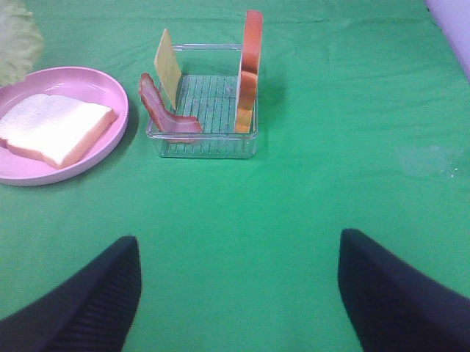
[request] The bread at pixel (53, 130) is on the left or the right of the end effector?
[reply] left
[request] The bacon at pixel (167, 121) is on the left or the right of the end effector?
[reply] left
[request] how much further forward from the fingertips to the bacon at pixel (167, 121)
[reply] approximately 377 millimetres
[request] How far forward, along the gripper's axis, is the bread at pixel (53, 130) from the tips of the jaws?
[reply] approximately 358 millimetres
